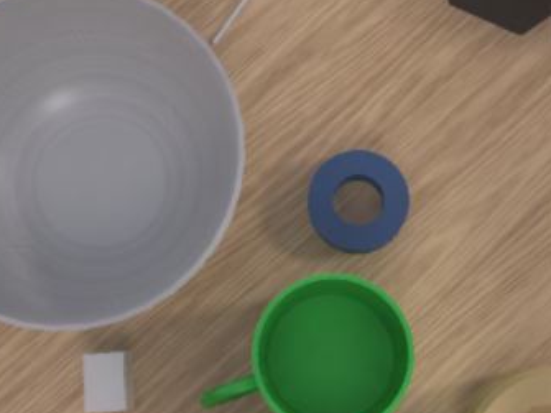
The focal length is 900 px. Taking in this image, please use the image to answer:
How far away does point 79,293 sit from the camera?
54.3 centimetres

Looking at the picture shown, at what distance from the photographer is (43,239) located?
22.44 inches

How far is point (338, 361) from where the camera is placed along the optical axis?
55.1 centimetres

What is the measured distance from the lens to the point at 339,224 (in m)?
0.551

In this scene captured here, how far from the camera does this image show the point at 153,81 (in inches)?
22.42

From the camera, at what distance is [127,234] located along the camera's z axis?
0.572 meters

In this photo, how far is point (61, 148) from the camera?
0.584 meters
